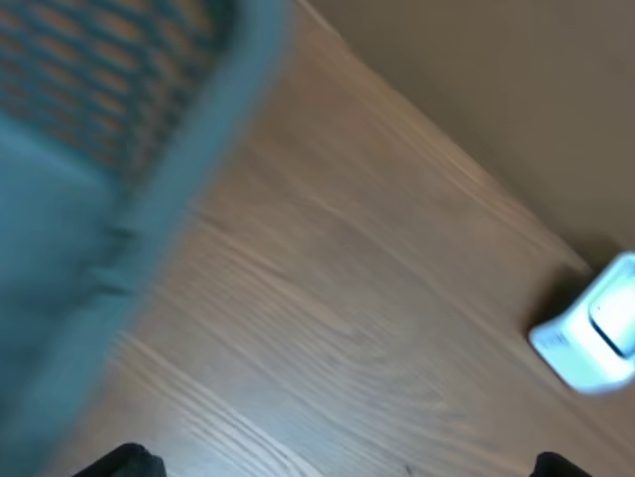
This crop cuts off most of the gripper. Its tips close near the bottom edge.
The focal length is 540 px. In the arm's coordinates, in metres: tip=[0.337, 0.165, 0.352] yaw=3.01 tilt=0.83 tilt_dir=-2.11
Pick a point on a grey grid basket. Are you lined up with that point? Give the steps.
Grey grid basket: at (30, 107)
Where the gripper would land if it went straight down: (149, 450)
Offset right in the image ≈ -0.113 m
Offset up in the image ≈ 0.233 m
Image right, in the arm's axes = (cos(yaw), sin(yaw)) = (cos(3.01), sin(3.01)) = (-0.991, 0.131)
Image up, in the arm's axes = (-sin(yaw), cos(yaw)) = (-0.131, -0.991)
Move = offset right · image right + offset up · image up = -0.113 · (-0.991, 0.131) + 0.233 · (-0.131, -0.991) = (0.081, -0.246) m
Target = tip + move = (0.337, 0.165) + (0.081, -0.246) = (0.418, -0.081) m
Distance to move = √(0.081² + (-0.246)²) = 0.259 m
Lined up (within 0.02 m)? 0.259 ≥ 0.02, so no
